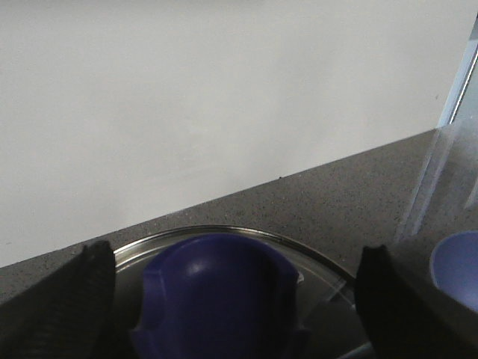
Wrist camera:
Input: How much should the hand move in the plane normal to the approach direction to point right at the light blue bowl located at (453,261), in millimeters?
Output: It's 194 mm to the right and 125 mm down.
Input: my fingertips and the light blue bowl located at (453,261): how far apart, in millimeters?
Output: 292 mm in a straight line.
